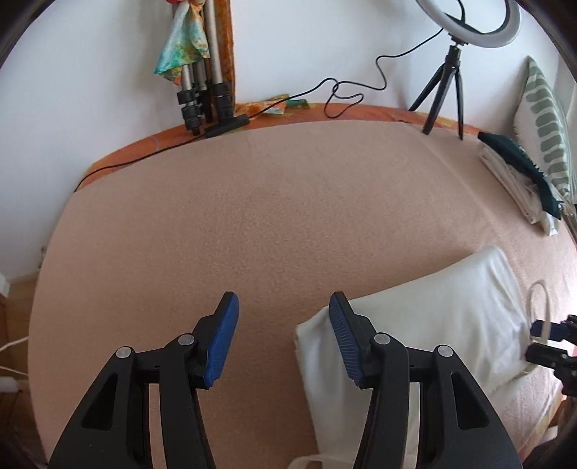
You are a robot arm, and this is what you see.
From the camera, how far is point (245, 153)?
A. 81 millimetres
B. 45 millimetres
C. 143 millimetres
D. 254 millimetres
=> D
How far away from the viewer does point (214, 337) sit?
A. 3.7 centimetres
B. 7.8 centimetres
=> B
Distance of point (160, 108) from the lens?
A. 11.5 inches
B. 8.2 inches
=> A
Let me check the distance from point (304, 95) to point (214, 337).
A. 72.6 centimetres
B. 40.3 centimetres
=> B
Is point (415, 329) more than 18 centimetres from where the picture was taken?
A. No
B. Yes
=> A
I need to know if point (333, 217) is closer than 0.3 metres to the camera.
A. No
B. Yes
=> B
